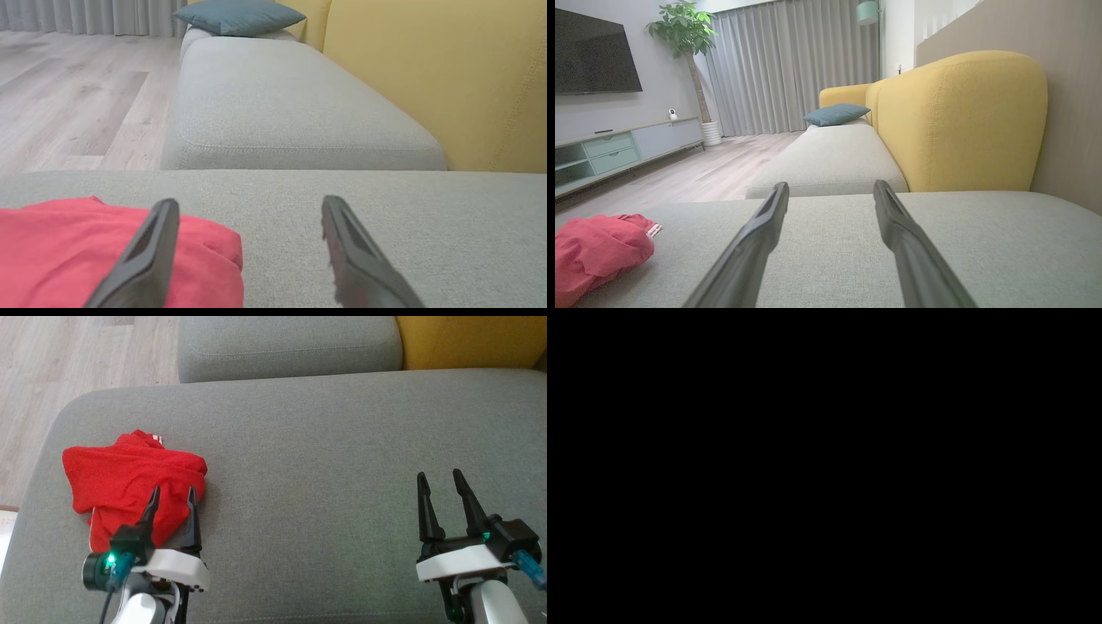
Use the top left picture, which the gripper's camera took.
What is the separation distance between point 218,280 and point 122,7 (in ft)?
12.33

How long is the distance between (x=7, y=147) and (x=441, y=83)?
1.40 metres

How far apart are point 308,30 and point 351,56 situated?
56.2cm

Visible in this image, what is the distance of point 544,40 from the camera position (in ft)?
2.06

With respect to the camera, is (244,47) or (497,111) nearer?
(497,111)

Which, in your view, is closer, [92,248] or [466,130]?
[92,248]

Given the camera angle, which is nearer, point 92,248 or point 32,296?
point 32,296

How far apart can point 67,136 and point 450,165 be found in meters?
1.31

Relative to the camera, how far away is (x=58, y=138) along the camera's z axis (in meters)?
1.35

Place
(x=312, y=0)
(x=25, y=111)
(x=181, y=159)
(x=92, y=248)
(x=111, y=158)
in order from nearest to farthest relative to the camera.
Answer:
(x=92, y=248) → (x=181, y=159) → (x=111, y=158) → (x=25, y=111) → (x=312, y=0)

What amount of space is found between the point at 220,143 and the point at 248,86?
0.845 ft

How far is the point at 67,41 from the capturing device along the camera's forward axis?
3.01m

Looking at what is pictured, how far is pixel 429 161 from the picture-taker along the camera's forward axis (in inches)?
29.33

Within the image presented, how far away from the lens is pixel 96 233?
204mm

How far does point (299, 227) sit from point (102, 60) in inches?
102.16

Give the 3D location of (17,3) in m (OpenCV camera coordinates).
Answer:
(-2.318, -1.372, 3.207)

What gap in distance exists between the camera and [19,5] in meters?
3.22

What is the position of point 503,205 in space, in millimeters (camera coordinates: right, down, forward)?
(279, 63, 457)

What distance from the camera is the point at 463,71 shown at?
0.78m

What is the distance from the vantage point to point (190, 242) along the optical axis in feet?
0.70

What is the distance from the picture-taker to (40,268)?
0.19 m

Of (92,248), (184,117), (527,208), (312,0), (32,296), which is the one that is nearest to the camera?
(32,296)

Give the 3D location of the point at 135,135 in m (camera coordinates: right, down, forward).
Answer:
(-0.552, -0.074, 1.440)
